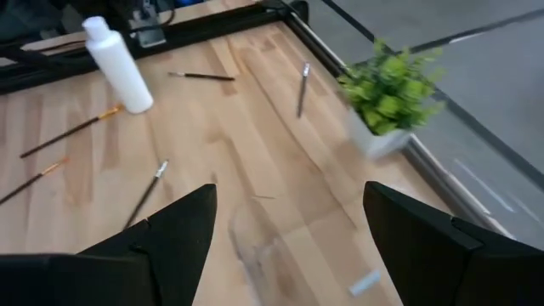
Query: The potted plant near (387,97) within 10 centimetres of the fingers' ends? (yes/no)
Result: no
